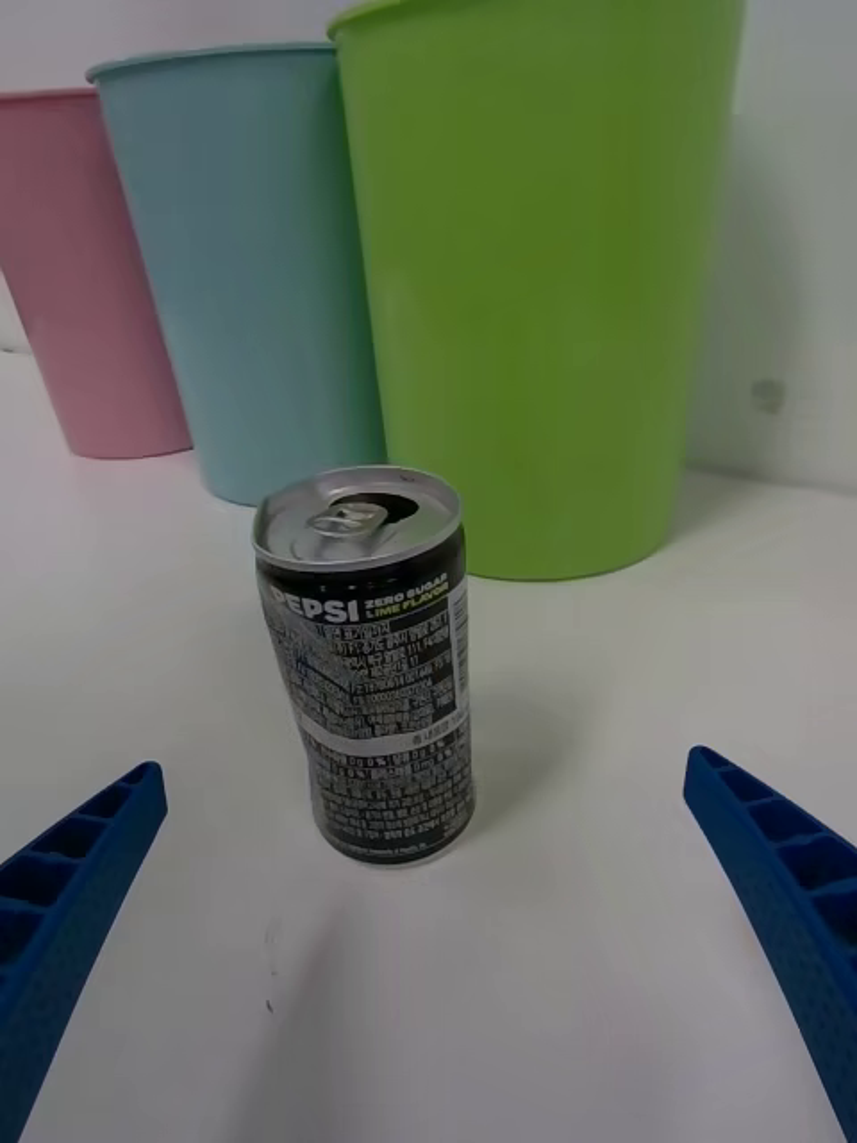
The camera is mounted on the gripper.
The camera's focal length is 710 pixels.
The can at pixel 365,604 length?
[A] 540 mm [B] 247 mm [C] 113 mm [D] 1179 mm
[C] 113 mm
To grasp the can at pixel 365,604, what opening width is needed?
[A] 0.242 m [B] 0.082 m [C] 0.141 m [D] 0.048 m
[D] 0.048 m
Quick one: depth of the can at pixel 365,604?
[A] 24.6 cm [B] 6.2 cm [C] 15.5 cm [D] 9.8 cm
[C] 15.5 cm
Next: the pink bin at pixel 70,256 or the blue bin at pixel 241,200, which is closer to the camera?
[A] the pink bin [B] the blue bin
[B] the blue bin
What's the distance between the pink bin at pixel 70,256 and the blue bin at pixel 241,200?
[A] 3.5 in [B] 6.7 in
[B] 6.7 in
